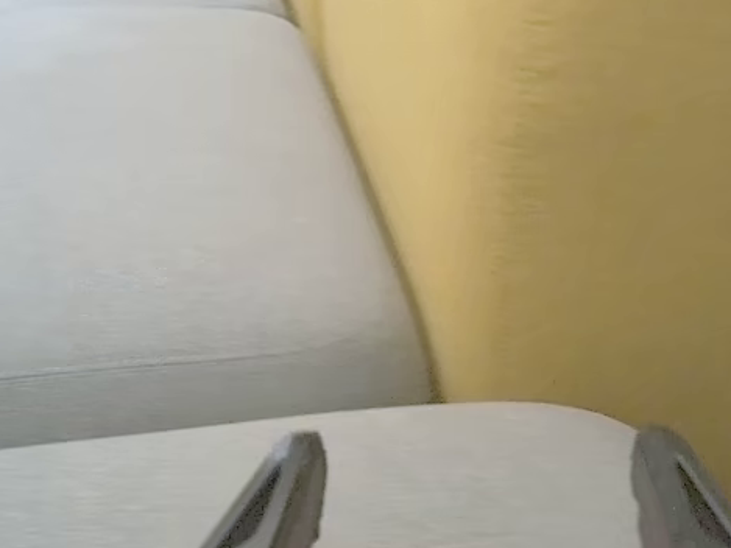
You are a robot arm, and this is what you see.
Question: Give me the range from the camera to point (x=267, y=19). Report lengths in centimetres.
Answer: 136.0 cm

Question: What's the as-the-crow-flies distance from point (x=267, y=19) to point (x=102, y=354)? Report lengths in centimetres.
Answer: 96.9 cm

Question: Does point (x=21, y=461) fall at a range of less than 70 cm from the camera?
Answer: yes

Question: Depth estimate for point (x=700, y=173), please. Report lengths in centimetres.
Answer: 43.3 cm

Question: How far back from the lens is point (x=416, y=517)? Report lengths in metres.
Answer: 0.333 m

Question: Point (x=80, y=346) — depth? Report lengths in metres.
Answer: 0.512 m

